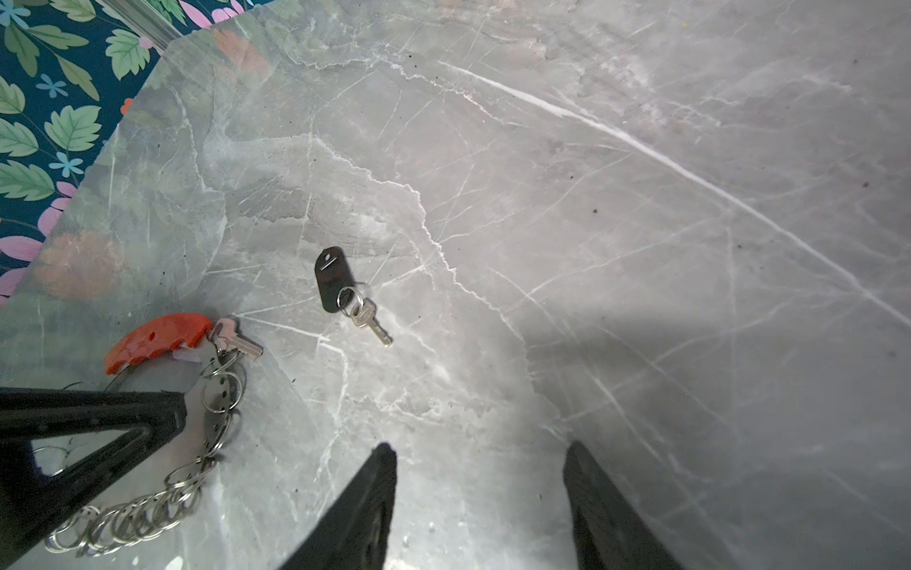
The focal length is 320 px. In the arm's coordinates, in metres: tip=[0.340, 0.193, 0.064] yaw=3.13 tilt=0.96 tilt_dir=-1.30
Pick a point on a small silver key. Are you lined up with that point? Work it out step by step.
Small silver key: pixel (362, 313)
Where the gripper would land, going straight down: (517, 450)
Gap right in the picture ≈ -0.089 m
Gap up in the picture ≈ 0.067 m
Picture right, in the arm's axes = (cos(yaw), sin(yaw)) = (cos(3.13), sin(3.13)) = (-1.000, 0.012)
Picture up, in the arm's axes = (-sin(yaw), cos(yaw)) = (-0.012, -1.000)
Move = gap right × picture right + gap up × picture up = -0.089 × (-1.000, 0.012) + 0.067 × (-0.012, -1.000) = (0.088, -0.068) m
Target = tip + move = (0.340, 0.193) + (0.088, -0.068) = (0.428, 0.125) m
Length of the move = √(0.088² + (-0.068)²) = 0.111 m
Lined up (within 0.02 m)? 0.111 ≥ 0.02, so no
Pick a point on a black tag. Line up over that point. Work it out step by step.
Black tag: pixel (333, 274)
Where the gripper would land, going straight down: (517, 450)
Gap right in the picture ≈ -0.114 m
Gap up in the picture ≈ 0.095 m
Picture right, in the arm's axes = (cos(yaw), sin(yaw)) = (cos(3.13), sin(3.13)) = (-1.000, 0.012)
Picture up, in the arm's axes = (-sin(yaw), cos(yaw)) = (-0.012, -1.000)
Move = gap right × picture right + gap up × picture up = -0.114 × (-1.000, 0.012) + 0.095 × (-0.012, -1.000) = (0.113, -0.096) m
Target = tip + move = (0.340, 0.193) + (0.113, -0.096) = (0.453, 0.097) m
Length of the move = √(0.113² + (-0.096)²) = 0.148 m
Lined up before the move (within 0.02 m)? 0.148 ≥ 0.02, so no
